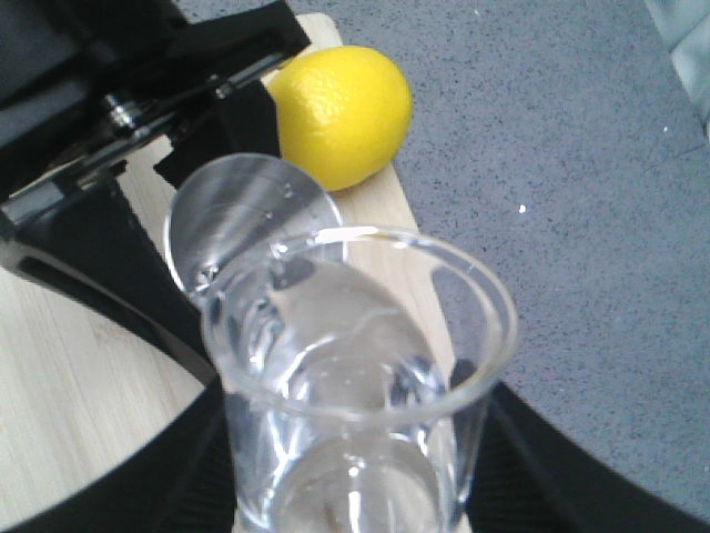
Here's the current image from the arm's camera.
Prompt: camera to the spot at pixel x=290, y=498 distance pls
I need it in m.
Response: around 0.096 m

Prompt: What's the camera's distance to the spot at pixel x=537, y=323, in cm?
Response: around 35.4 cm

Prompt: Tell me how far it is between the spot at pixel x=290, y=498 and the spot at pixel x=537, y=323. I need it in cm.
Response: around 28.8 cm

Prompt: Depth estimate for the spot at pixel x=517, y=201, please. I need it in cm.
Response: around 37.0 cm

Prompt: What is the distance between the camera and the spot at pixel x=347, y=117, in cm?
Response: around 23.3 cm

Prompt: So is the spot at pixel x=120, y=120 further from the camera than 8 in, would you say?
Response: no

